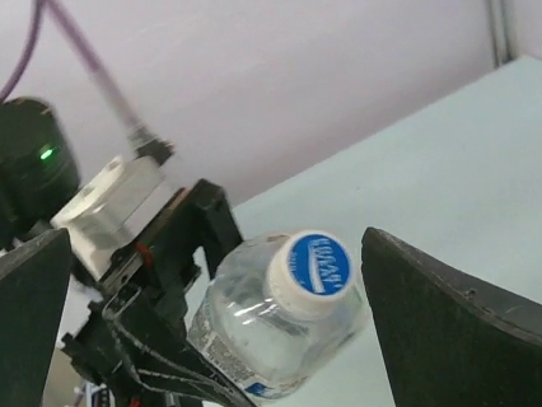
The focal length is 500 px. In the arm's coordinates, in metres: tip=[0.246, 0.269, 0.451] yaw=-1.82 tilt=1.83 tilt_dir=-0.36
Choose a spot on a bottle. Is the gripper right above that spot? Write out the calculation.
Bottle: at (283, 305)
Where the gripper would land: below the image
Offset right in the image ≈ 0.001 m
Offset up in the image ≈ 0.025 m
Image right, in the arm's axes = (cos(yaw), sin(yaw)) = (cos(-1.82), sin(-1.82)) = (-0.247, -0.969)
Image up, in the arm's axes = (-sin(yaw), cos(yaw)) = (0.969, -0.247)
Move = offset right × image right + offset up × image up = 0.001 × (-0.247, -0.969) + 0.025 × (0.969, -0.247) = (0.024, -0.007) m
Goal = tip + move = (0.246, 0.269) + (0.024, -0.007) = (0.270, 0.262) m
Distance to move = √(0.024² + (-0.007)²) = 0.025 m
Lined up (within 0.02 m)? 0.025 ≥ 0.02, so no
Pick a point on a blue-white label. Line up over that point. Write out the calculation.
Blue-white label: at (319, 265)
Where the gripper would land: below the image
Offset right in the image ≈ 0.021 m
Offset up in the image ≈ 0.030 m
Image right, in the arm's axes = (cos(yaw), sin(yaw)) = (cos(-1.82), sin(-1.82)) = (-0.247, -0.969)
Image up, in the arm's axes = (-sin(yaw), cos(yaw)) = (0.969, -0.247)
Move = offset right × image right + offset up × image up = 0.021 × (-0.247, -0.969) + 0.030 × (0.969, -0.247) = (0.024, -0.028) m
Goal = tip + move = (0.246, 0.269) + (0.024, -0.028) = (0.270, 0.241) m
Distance to move = √(0.024² + (-0.028)²) = 0.037 m
Already lined up (within 0.02 m)? 0.037 ≥ 0.02, so no
